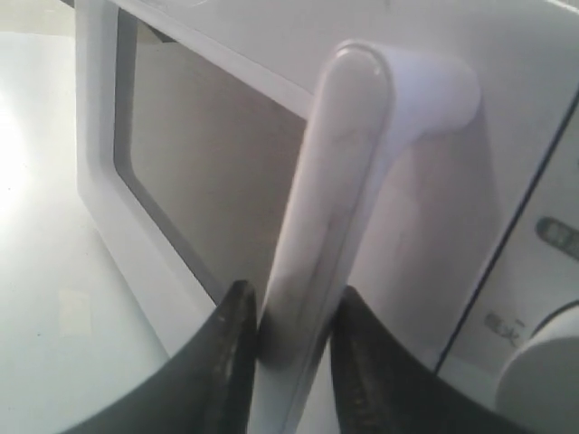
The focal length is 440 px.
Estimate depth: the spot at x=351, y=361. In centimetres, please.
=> 8.3 centimetres
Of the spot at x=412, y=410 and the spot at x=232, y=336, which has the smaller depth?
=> The spot at x=412, y=410
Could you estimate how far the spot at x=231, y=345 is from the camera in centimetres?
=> 8.2 centimetres
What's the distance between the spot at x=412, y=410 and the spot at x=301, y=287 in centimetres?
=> 3.5 centimetres
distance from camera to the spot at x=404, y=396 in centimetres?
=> 6.8 centimetres
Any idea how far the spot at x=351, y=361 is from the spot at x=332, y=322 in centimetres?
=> 1.3 centimetres
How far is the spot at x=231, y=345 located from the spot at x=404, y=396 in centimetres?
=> 3.2 centimetres
